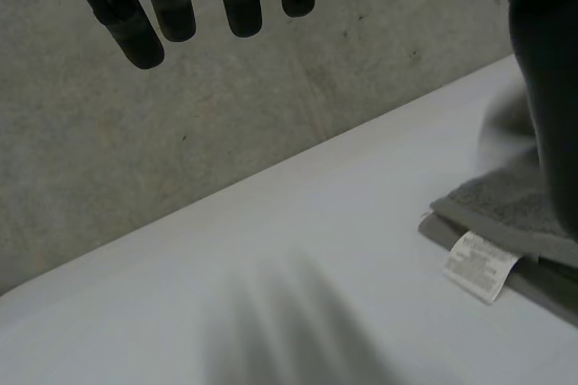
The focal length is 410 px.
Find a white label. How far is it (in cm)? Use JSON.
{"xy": [478, 268], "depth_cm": 27.3}
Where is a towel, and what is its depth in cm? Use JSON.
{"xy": [497, 215], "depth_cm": 29.3}
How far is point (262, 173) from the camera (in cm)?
66.6
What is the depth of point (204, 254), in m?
0.447
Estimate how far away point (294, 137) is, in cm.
69.0
